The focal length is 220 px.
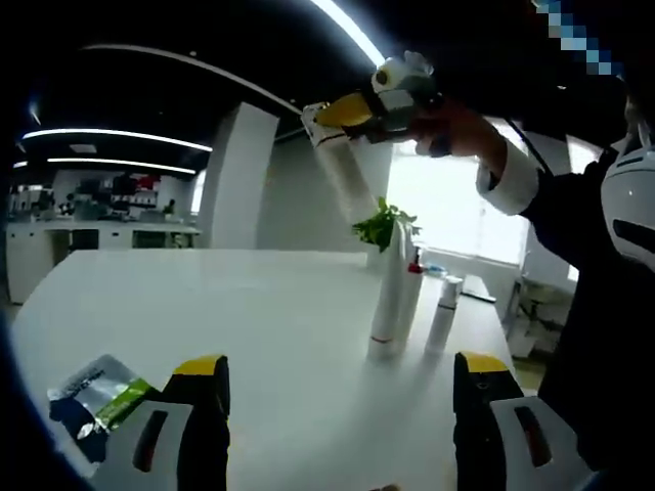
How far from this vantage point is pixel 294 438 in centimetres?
12.4

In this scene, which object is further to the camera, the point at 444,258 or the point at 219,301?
the point at 444,258

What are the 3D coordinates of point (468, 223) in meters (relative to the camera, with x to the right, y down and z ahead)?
(1.453, -0.377, 2.078)

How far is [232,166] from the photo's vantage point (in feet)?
8.387

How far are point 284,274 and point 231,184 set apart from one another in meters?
2.553

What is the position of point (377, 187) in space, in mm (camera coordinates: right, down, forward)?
(516, -905, 2684)

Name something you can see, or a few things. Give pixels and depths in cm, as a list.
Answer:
- tall white bottle (388, 302): 25.5 cm
- white table (205, 297): 36.7 cm
- red pump (413, 292): 30.5 cm
- smaller white bottle (443, 312): 27.3 cm
- long white bottle (343, 169): 17.7 cm
- green plant (384, 220): 104.7 cm

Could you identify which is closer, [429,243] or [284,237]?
[429,243]

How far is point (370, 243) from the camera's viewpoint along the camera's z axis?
108.5 centimetres

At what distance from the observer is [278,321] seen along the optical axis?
342 mm

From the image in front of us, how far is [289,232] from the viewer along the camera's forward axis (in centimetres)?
358.4

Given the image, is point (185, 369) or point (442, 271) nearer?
point (185, 369)

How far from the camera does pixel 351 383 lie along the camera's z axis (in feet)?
0.698

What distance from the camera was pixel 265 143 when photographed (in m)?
2.882

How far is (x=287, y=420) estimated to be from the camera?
0.468ft

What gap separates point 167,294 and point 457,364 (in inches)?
18.27

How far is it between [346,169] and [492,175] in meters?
0.243

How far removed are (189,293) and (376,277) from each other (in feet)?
2.257
